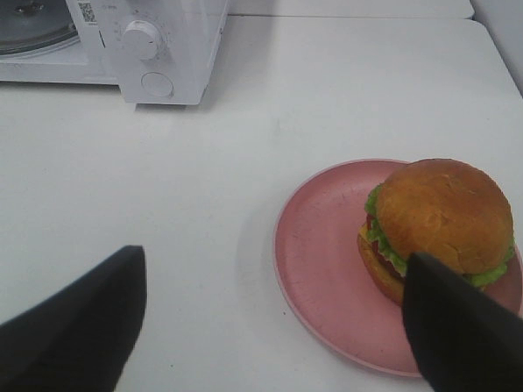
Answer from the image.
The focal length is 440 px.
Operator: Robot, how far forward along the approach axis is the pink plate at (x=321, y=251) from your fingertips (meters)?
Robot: 0.234 m
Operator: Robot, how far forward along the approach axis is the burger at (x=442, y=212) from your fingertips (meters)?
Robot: 0.168 m
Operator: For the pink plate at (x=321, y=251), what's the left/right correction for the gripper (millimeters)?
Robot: 35 mm to the right
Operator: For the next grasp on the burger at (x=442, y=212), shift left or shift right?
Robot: Right
